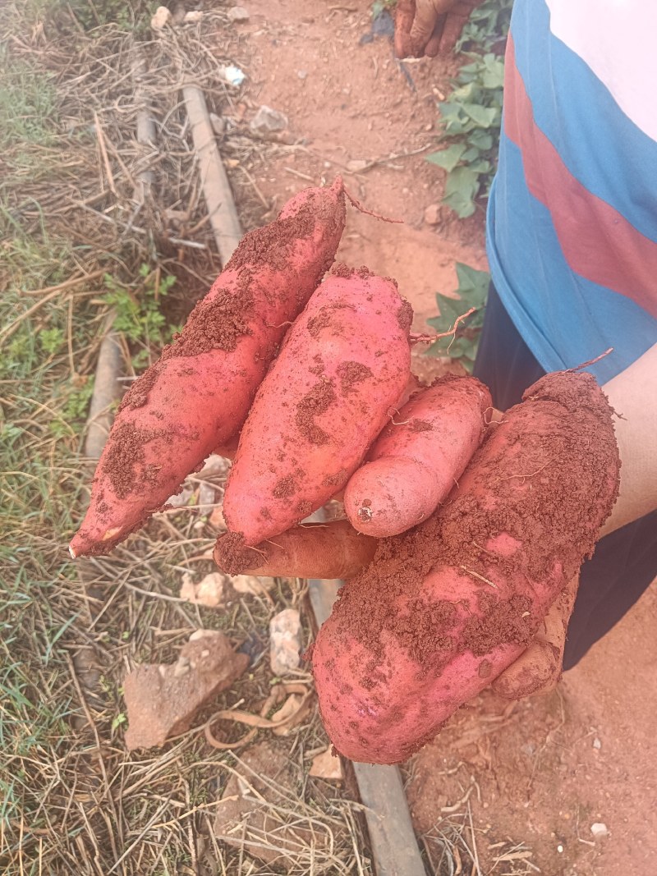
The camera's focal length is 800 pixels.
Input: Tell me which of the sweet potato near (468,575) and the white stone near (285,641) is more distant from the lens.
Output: The white stone.
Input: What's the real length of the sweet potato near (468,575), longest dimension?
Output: Approx. 8.9 in.
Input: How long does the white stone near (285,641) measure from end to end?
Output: Approx. 2.2 in.
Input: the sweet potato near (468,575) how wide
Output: Approx. 3.2 in.
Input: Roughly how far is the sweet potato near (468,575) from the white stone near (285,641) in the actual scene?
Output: Approx. 12.1 in.
